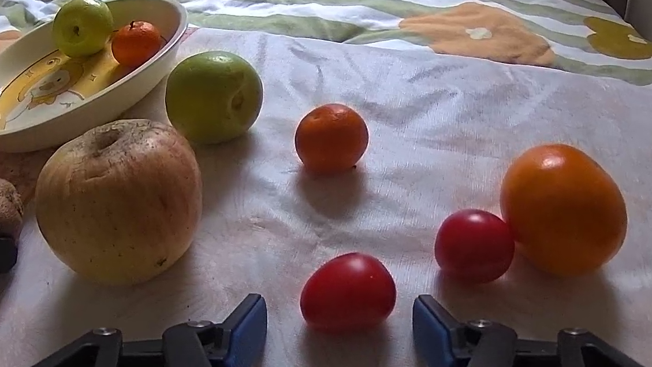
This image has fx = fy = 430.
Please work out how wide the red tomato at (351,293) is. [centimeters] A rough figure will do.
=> ~3 cm
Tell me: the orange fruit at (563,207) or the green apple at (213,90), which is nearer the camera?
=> the orange fruit
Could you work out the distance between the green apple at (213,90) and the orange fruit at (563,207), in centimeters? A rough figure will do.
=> ~17 cm
